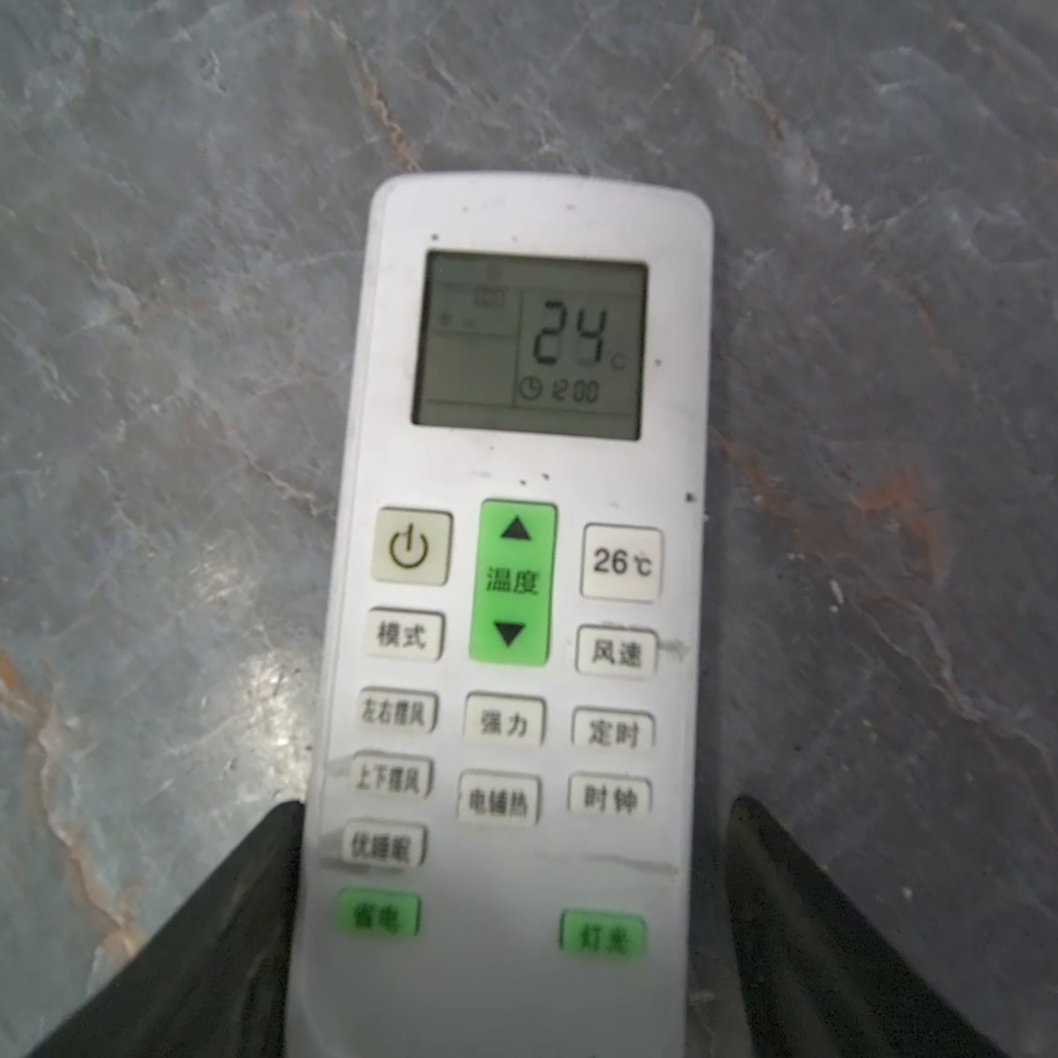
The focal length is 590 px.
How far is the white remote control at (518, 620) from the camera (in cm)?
8.5
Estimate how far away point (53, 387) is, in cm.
11.0
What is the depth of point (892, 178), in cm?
11.0
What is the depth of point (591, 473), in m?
0.087
